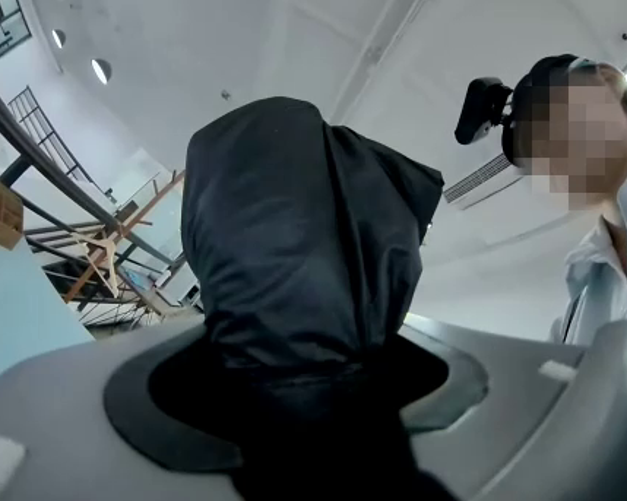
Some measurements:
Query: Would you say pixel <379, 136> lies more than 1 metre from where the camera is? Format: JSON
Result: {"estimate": true}
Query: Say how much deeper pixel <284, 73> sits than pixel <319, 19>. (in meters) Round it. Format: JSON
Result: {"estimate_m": 0.8}
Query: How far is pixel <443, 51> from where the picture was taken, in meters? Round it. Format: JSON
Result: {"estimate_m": 1.3}
